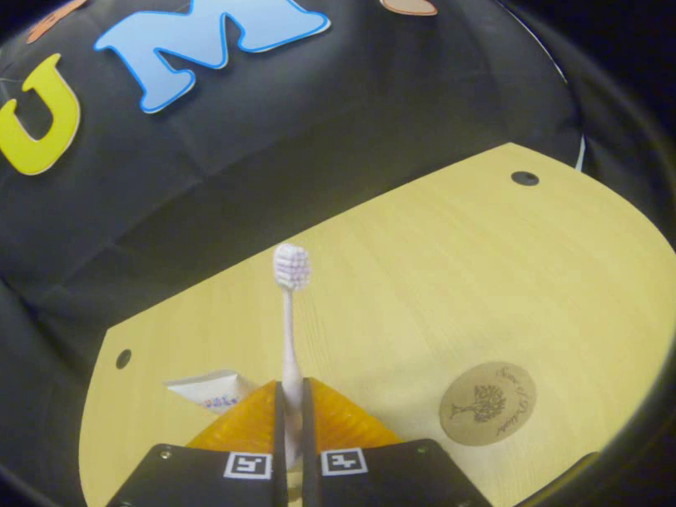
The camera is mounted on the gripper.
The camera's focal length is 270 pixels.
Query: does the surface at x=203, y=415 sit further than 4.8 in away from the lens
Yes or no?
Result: yes
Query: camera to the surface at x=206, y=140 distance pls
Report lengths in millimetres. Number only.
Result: 397
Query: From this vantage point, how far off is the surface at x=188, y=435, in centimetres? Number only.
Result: 22.5
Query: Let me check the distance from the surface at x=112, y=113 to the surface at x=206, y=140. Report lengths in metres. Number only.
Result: 0.205
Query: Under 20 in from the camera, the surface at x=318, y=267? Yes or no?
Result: yes
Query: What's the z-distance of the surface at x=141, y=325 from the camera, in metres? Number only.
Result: 0.482
